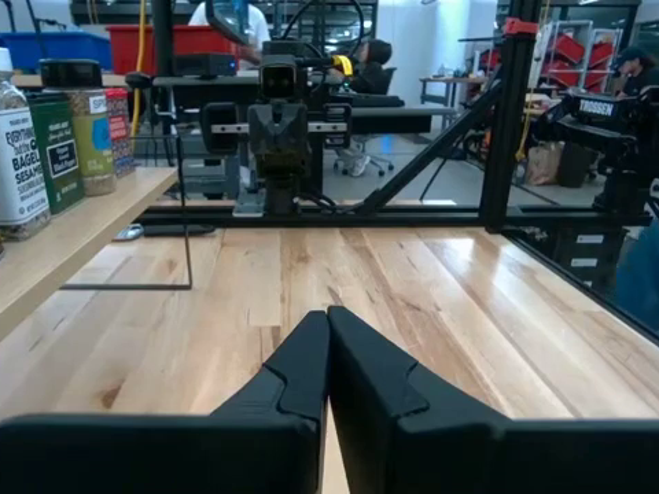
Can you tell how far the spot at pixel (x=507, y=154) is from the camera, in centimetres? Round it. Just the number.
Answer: 76
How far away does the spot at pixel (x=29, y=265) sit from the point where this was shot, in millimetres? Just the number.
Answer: 225
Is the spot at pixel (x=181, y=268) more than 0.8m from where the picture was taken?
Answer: No.
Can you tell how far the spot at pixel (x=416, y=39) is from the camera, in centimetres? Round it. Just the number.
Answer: 475
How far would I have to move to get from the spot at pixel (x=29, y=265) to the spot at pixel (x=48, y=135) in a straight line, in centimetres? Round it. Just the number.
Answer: 11
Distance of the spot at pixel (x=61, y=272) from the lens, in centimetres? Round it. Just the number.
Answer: 23
